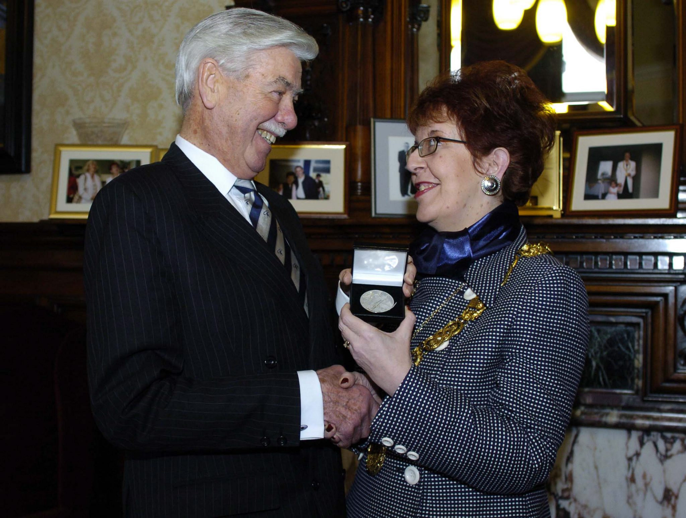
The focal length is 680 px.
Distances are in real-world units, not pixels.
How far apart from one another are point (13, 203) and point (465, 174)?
2714 mm

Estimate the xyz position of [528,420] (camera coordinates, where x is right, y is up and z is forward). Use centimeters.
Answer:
(38, -33, 138)

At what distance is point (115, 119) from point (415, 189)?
59.7 inches

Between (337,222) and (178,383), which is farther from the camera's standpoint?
(337,222)

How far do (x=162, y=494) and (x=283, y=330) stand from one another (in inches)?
17.4

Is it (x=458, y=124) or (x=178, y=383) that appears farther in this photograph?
(x=458, y=124)

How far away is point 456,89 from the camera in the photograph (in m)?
1.78

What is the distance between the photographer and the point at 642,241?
2543 mm

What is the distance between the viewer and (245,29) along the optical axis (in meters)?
1.70

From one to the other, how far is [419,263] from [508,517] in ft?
2.13

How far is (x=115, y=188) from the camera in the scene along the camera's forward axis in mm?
1474

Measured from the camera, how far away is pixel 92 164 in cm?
316

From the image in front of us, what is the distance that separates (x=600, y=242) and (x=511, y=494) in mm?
1376

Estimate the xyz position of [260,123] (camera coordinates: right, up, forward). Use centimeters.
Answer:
(-21, 35, 175)

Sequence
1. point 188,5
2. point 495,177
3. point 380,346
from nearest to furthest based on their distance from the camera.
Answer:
point 380,346, point 495,177, point 188,5

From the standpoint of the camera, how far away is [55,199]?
3146 mm

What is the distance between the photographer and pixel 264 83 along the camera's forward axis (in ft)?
5.65

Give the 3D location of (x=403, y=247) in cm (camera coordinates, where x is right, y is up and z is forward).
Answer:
(14, 3, 159)

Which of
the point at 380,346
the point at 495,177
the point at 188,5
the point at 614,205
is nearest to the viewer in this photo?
the point at 380,346

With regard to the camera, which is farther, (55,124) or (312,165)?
(55,124)

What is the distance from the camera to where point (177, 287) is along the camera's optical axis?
58.0 inches

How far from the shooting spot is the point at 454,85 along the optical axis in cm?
180

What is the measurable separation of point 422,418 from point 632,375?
5.23 feet
